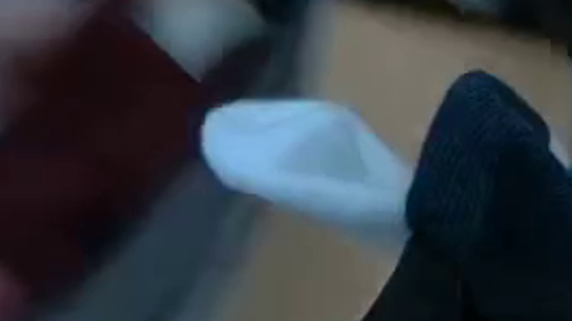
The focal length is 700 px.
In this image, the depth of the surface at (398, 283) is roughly 9.1 centimeters.
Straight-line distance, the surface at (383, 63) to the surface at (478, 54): 8.6 centimeters.
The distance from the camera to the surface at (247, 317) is 46.5 centimeters.
